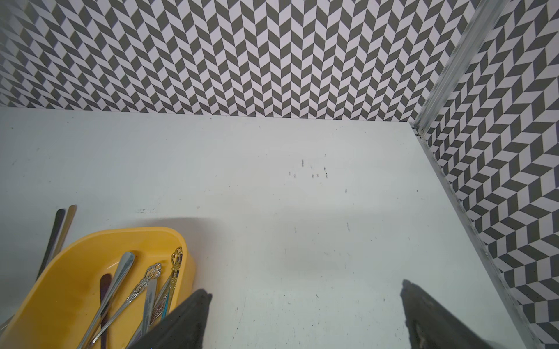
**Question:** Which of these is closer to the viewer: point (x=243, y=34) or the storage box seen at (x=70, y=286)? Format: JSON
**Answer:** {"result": "storage box seen at (x=70, y=286)"}

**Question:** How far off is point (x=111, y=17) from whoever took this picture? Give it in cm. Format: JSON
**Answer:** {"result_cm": 39.5}

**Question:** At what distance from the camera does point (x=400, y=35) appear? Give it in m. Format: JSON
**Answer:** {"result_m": 0.423}

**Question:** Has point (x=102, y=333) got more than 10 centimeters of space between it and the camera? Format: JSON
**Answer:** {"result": true}

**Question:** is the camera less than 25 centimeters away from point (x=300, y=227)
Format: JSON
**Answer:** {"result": false}

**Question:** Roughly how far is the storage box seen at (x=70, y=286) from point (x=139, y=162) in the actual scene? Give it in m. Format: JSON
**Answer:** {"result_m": 0.244}

